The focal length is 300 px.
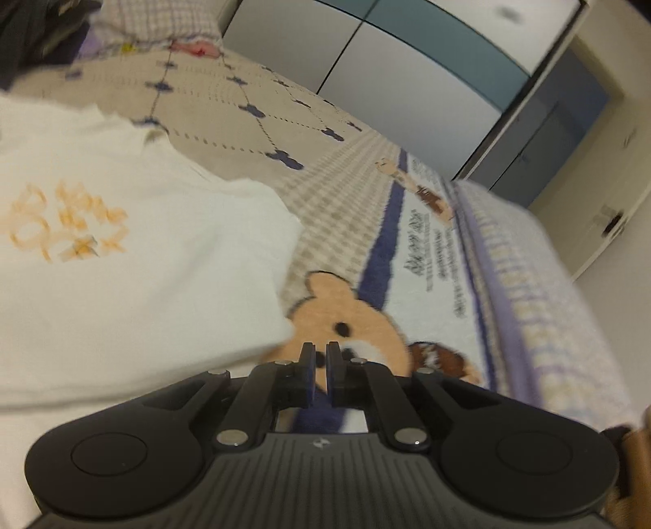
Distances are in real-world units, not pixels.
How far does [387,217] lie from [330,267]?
21.2 cm

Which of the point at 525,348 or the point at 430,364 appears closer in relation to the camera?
the point at 430,364

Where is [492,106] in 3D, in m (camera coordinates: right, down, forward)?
(0.887, -0.875, 1.189)

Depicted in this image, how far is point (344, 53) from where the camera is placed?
49.83 inches

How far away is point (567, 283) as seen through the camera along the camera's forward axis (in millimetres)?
667

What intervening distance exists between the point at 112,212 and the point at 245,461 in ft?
0.75

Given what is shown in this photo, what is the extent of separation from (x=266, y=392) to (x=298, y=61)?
1759 mm

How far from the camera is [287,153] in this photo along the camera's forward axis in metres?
0.46

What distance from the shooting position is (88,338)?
125 millimetres

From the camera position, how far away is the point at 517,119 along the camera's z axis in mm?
2466

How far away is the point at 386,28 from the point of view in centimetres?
113.0

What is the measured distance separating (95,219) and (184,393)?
18.9cm

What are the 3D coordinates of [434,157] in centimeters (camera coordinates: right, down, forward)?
(60.2, -62.6, 143.5)

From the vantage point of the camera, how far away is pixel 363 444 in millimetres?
54

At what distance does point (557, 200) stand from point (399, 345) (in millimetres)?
2283

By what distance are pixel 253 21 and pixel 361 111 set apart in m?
0.87

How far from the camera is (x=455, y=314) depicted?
1.173 ft

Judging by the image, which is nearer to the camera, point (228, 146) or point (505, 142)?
point (228, 146)

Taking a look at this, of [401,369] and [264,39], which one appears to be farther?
[264,39]

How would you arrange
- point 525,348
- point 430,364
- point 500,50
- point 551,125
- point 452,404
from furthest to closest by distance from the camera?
point 551,125 > point 500,50 > point 525,348 > point 430,364 > point 452,404

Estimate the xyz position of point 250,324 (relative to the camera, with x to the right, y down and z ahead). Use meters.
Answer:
(-0.042, 0.029, 0.176)

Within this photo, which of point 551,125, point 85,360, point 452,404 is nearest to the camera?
point 452,404

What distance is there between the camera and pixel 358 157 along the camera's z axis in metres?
0.64
